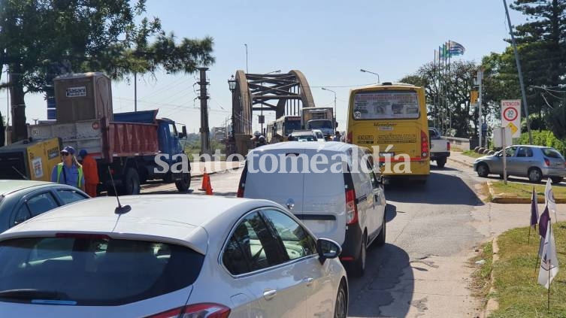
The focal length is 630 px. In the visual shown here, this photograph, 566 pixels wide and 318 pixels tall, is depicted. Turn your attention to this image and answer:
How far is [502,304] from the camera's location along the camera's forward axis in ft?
21.5

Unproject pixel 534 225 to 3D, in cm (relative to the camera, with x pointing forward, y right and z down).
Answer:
(959, 380, 100)

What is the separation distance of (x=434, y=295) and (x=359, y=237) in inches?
46.7

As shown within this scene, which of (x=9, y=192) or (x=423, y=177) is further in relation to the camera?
(x=423, y=177)

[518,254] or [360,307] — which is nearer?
[360,307]

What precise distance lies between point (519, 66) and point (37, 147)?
83.4 ft

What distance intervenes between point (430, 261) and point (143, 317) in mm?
7402

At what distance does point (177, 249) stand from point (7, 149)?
516 inches

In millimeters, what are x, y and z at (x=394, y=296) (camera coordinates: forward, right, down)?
(7734, 1367, 1679)

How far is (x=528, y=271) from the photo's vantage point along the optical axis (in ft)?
26.2

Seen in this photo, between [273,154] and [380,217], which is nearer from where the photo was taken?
[273,154]

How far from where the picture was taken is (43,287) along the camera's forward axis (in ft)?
10.8

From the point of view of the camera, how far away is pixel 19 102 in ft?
76.7

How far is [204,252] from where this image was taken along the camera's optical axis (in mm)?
3387

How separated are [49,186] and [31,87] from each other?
1703 centimetres

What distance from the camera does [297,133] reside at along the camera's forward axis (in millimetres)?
38500

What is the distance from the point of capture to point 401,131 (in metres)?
19.2

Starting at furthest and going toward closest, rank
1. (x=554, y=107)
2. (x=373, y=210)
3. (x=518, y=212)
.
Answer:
(x=554, y=107) → (x=518, y=212) → (x=373, y=210)

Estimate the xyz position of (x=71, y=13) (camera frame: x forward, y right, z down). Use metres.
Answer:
(21.62, -7.24, -4.98)

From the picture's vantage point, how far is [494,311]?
6367 mm

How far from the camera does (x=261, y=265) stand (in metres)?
4.05

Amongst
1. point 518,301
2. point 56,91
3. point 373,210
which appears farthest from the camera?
point 56,91

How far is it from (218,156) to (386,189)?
28526 millimetres
